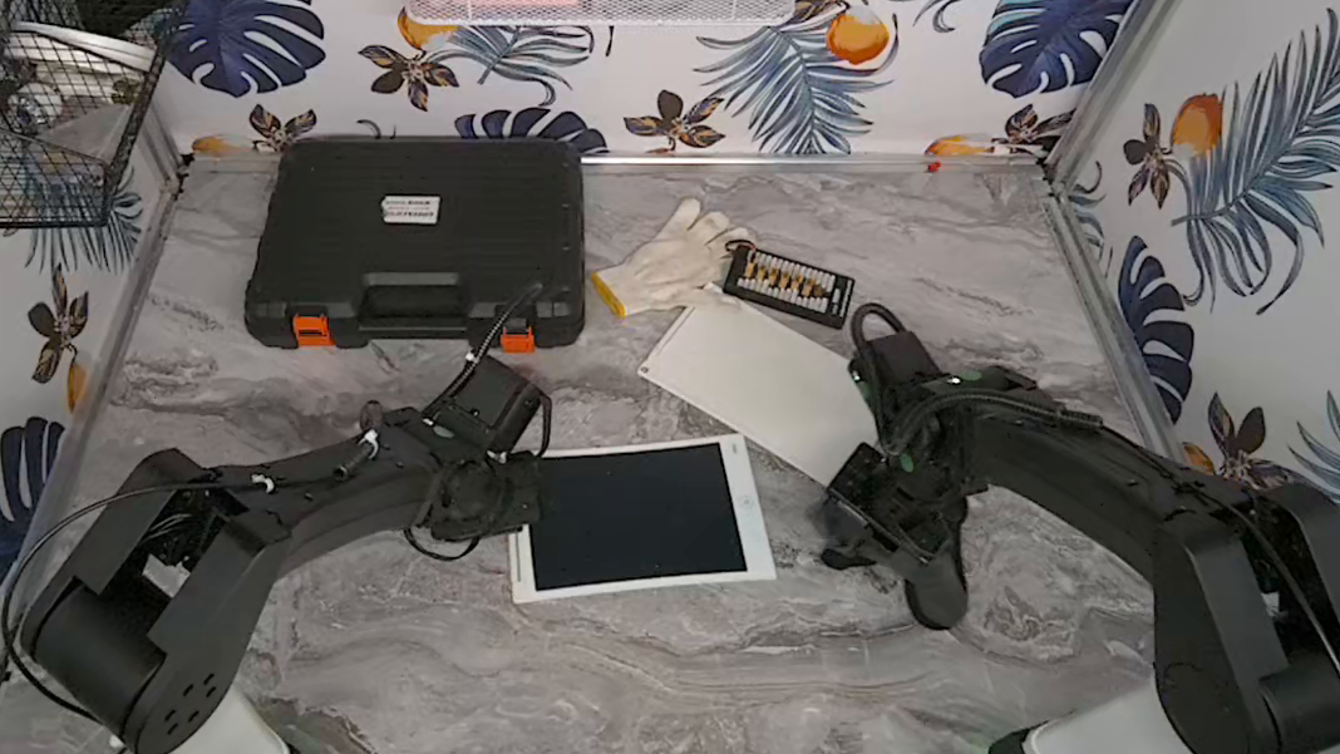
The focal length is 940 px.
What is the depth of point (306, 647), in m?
0.855
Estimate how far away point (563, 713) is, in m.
0.822
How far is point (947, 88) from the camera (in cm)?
120.2
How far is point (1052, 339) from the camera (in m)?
1.068
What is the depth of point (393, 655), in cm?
85.1
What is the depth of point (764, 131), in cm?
125.8
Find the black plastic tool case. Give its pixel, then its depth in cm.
(379, 244), 107.7 cm
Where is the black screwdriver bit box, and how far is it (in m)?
(819, 295), 1.088 m
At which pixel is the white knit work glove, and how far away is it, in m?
(686, 255), 1.140 m
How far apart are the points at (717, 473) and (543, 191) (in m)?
0.390
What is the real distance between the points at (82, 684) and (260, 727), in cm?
17.0
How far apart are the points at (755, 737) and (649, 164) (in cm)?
73.2
